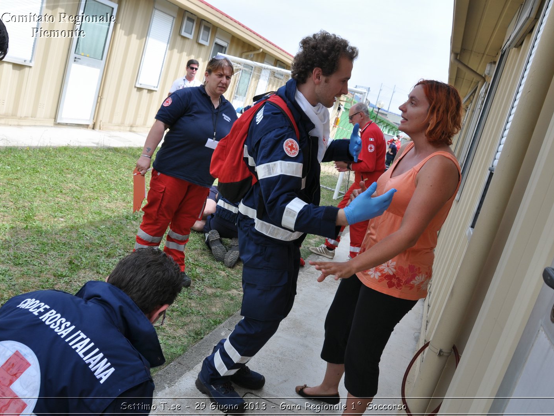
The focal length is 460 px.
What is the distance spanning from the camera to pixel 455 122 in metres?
2.38

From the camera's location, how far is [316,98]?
257cm

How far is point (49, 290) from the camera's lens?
149 centimetres

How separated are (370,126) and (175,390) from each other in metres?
4.34

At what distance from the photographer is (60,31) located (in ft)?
30.4

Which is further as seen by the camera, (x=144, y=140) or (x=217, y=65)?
(x=144, y=140)

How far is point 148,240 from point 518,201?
120 inches

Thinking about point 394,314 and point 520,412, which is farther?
point 394,314

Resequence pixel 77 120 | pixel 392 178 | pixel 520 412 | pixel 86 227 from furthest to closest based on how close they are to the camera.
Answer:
pixel 77 120, pixel 86 227, pixel 392 178, pixel 520 412

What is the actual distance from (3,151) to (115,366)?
6687 millimetres

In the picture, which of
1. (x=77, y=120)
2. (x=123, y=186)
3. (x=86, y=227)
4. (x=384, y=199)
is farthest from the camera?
(x=77, y=120)

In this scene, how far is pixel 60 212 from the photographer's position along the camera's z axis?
530cm

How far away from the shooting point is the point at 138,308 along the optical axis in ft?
5.18

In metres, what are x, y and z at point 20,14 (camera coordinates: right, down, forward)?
(-4.68, -3.52, 8.26)

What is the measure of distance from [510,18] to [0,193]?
5975mm

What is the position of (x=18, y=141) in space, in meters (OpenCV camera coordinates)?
(-4.40, -1.13, 7.71)

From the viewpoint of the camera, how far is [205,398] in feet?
9.27

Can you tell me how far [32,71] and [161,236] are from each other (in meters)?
6.78

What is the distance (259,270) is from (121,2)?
1014 cm

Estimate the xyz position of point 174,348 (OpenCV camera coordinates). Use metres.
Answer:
(-0.75, 1.02, 3.33)

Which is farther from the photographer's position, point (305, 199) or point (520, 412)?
point (305, 199)

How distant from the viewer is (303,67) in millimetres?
2564

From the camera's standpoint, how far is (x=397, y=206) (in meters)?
2.38
